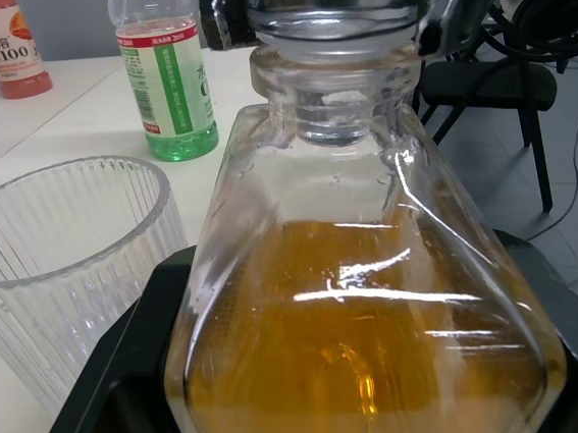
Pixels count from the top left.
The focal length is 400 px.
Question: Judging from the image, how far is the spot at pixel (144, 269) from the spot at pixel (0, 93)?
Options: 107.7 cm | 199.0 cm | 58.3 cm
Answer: 58.3 cm

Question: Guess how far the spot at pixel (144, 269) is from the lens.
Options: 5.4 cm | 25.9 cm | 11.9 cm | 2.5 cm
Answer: 11.9 cm

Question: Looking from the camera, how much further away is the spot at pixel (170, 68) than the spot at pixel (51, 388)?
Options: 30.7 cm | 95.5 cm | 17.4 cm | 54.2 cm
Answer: 17.4 cm

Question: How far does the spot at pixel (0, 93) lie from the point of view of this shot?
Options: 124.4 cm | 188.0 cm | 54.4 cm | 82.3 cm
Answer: 54.4 cm

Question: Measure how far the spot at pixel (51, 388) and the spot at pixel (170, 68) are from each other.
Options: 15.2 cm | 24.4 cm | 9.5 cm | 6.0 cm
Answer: 24.4 cm

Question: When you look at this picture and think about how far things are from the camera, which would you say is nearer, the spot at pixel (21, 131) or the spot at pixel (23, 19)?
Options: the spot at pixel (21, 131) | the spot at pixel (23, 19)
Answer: the spot at pixel (21, 131)

